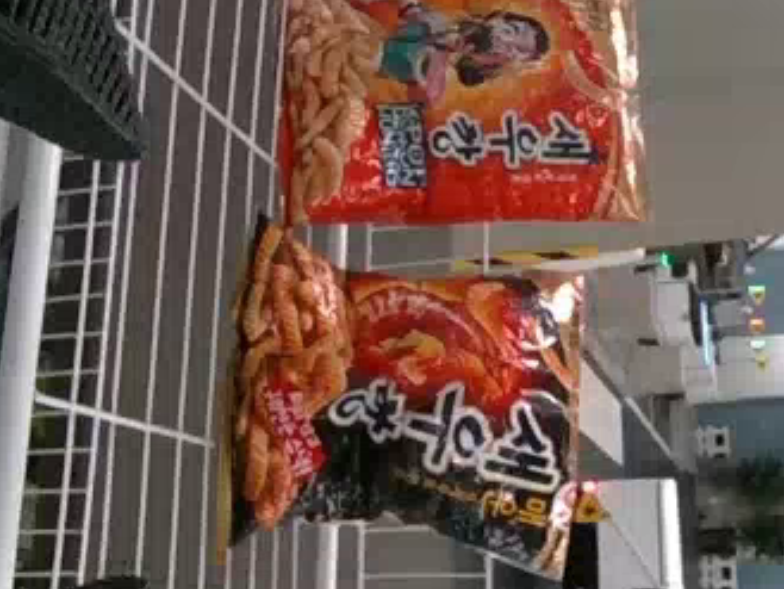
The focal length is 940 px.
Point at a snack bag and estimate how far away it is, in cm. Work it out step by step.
Position in the image: (442, 106)
Endpoints: (284, 94), (634, 92)
Apparent size = √((634 - 284)² + (94 - 92)²) = 350 px
True size ≈ 20.0 cm
Depth = focal length × true size / apparent size = 940 × 20.0 / 350 = 53.7 cm
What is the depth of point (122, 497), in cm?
38.8
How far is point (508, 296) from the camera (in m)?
0.503
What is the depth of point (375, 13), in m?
0.562
